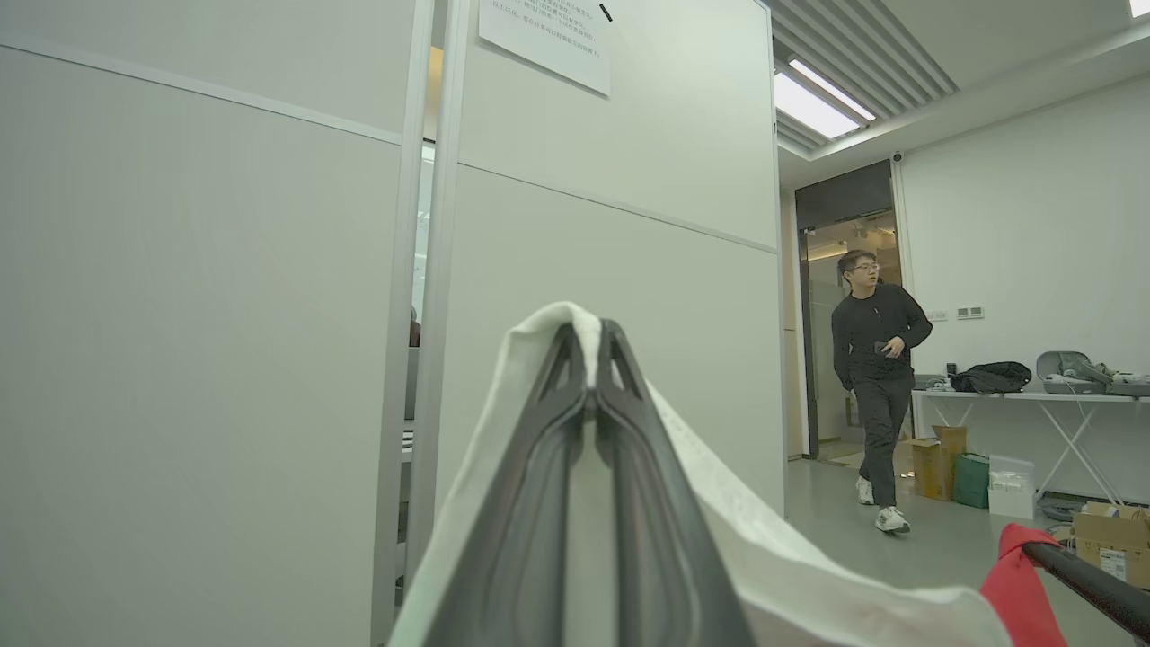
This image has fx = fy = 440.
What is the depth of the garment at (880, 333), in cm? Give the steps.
Actual size: about 49.6 cm
Endpoints: (871, 295), (891, 378)
Apparent size = sqrt((891 - 871)^2 + (378 - 295)^2) = 85 px
Depth = focal length * actual size / apparent size = 440 * 49.6 / 85 = 256.8 cm
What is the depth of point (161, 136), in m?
0.50
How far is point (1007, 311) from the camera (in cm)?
287.1
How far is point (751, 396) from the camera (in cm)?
110.3
